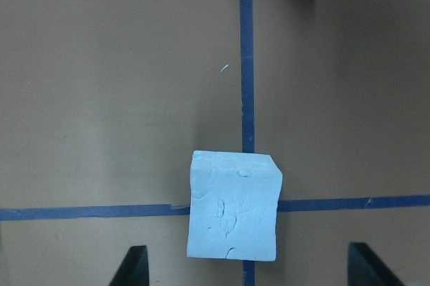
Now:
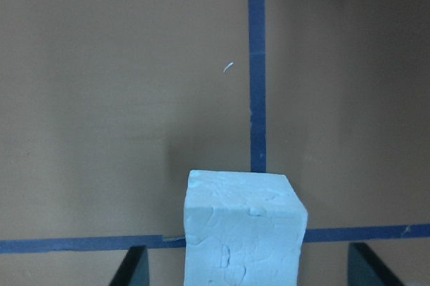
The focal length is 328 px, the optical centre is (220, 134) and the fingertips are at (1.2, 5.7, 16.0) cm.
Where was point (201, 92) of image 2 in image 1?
[203, 87]
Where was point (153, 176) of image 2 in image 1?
[165, 155]
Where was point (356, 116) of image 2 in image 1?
[324, 108]
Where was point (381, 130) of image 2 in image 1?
[344, 119]
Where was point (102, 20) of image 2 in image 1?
[128, 31]
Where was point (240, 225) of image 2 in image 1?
[232, 183]
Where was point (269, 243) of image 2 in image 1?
[254, 197]
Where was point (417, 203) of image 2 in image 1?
[377, 179]
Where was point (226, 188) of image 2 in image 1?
[222, 161]
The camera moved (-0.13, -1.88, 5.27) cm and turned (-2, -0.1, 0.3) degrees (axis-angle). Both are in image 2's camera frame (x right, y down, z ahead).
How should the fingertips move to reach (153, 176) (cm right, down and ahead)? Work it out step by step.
In image 1: (165, 155)
Lens distortion: small
Without the rotation = (165, 155) rotated by (2, 0.1, -0.3) degrees = (166, 144)
Disparity in y = 144 − 176 = -32 px
Pixels from centre = 144 − 134 = 10 px
Depth = (focal length × move down − pixels from centre × move ahead) ÷ disparity = (328 × (-1.88) − 10 × 5.27) ÷ (-32) = (-616.64 − 52.7) ÷ (-32) = -669.34 ÷ (-32) = 20.9 cm
Right of the camera = (x − centre x) × depth ÷ focal length = (153 − 220) × 20.9 ÷ 328 = -4.3 cm
Down from the camera = (y − centre y) × depth ÷ focal length = (176 − 134) × 20.9 ÷ 328 = 2.7 cm
From the fingertips = (right, down, depth) − fingertips = (-4.3, 2.7, 20.9) − (1.2, 5.7, 16.0) = (-5.5, -3.0, 4.9) cm
Between the fingers? no
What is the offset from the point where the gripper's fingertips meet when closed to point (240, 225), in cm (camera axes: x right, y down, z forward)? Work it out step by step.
In image 1: (232, 183)
Lens distortion: small
Without the rotation = (232, 183) rotated by (2, 0.1, -0.3) degrees = (233, 171)
Disparity in y = 171 − 225 = -54 px
Pixels from centre = 171 − 134 = 37 px
Depth = (focal length × move down − pixels from centre × move ahead) ÷ disparity = (328 × (-1.88) − 37 × 5.27) ÷ (-54) = (-616.64 − 194.99) ÷ (-54) = -811.63 ÷ (-54) = 15.0 cm
Right of the camera = (x − centre x) × depth ÷ focal length = (240 − 220) × 15.0 ÷ 328 = 0.9 cm
Down from the camera = (y − centre y) × depth ÷ focal length = (225 − 134) × 15.0 ÷ 328 = 4.2 cm
From the fingertips = (right, down, depth) − fingertips = (0.9, 4.2, 15.0) − (1.2, 5.7, 16.0) = (-0.3, -1.5, -1.0) cm
Between the fingers? maybe
